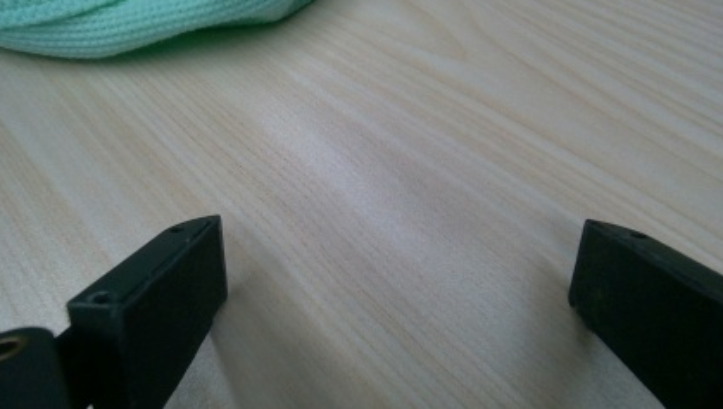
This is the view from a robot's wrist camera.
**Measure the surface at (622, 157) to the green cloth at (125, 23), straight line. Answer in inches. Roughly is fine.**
7in

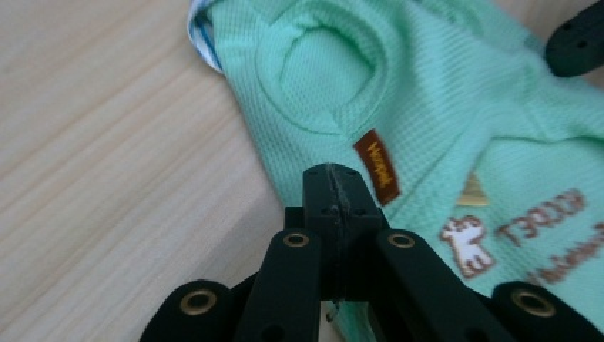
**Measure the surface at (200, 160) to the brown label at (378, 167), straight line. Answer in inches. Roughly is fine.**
3in

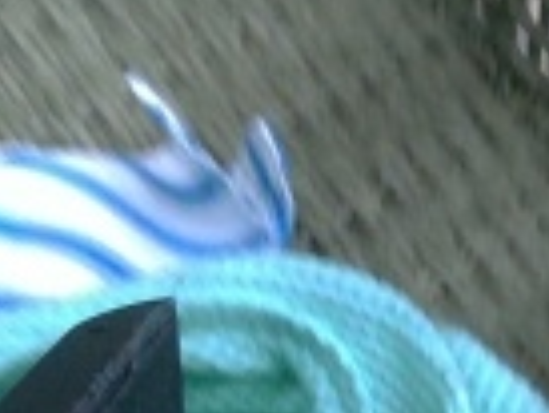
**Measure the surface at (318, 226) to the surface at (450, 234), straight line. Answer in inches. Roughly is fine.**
1in

